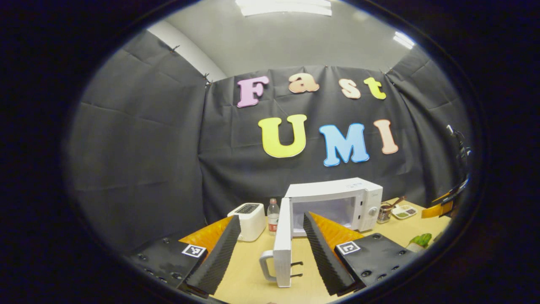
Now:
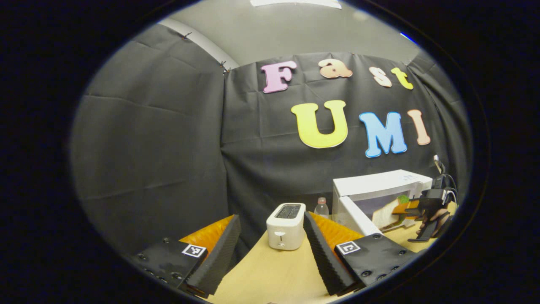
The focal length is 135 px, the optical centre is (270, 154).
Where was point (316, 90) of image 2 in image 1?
[282, 104]
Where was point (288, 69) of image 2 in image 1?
[261, 85]
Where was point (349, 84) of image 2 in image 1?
[314, 98]
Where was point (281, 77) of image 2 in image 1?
[253, 93]
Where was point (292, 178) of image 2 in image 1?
[256, 183]
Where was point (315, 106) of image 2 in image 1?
[279, 120]
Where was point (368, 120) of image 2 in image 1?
[328, 132]
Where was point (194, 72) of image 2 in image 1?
[179, 87]
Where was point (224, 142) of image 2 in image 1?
[201, 150]
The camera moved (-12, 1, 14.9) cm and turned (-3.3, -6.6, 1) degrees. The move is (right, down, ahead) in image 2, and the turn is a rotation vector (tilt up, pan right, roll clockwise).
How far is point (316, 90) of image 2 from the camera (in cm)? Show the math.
Match in image 1: (282, 104)
Lens distortion: too large to triangulate
Depth by eye ≈ 82.6 cm
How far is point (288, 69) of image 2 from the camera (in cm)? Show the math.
Match in image 1: (261, 85)
Lens distortion: too large to triangulate
Depth by eye ≈ 91.4 cm
